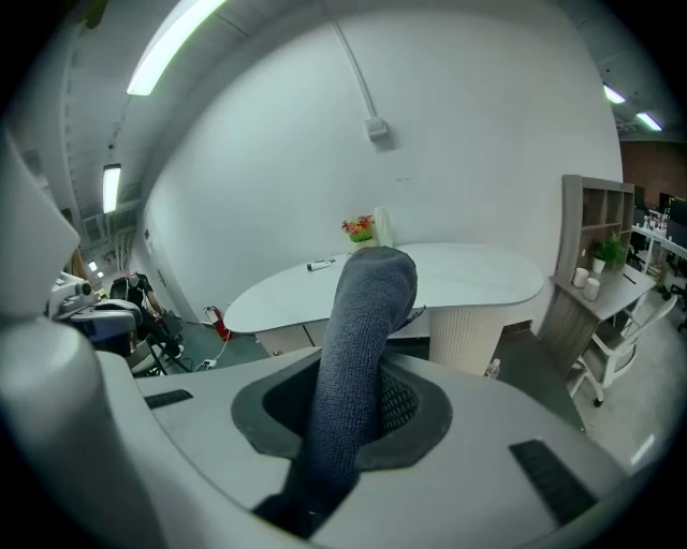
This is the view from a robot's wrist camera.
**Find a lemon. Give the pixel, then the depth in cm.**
I don't see a lemon.

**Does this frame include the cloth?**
Yep

